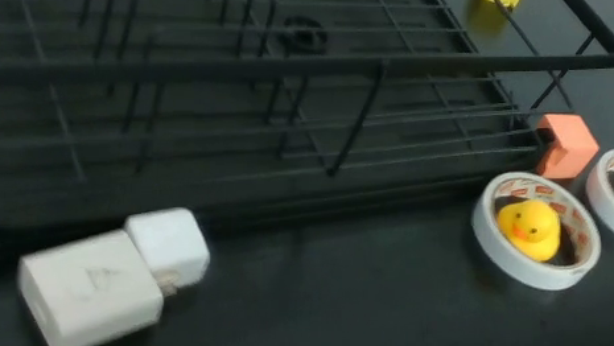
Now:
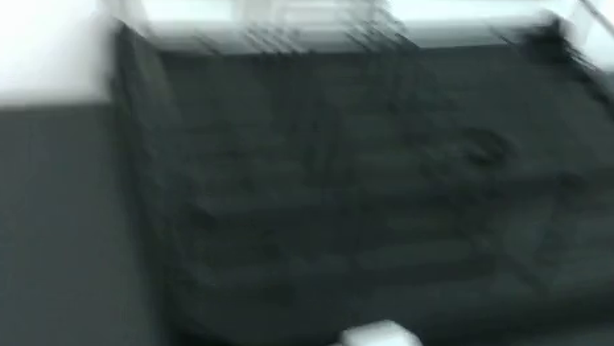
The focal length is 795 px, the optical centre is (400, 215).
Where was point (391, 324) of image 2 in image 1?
[180, 211]
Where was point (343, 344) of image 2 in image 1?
[124, 229]
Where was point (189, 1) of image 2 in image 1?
out of view
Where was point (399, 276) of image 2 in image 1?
[191, 159]
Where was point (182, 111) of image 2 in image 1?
out of view
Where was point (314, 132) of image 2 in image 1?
out of view
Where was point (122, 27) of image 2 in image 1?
out of view
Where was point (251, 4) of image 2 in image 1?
out of view
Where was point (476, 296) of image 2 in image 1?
[273, 185]
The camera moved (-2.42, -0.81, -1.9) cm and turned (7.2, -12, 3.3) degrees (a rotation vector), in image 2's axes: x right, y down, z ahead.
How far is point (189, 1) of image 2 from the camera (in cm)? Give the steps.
Same point in image 1: out of view, so can't triangulate
Depth by eye ~ 68.8 cm
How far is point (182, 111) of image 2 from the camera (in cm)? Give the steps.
Same point in image 1: out of view, so can't triangulate
Depth by eye ~ 64.5 cm
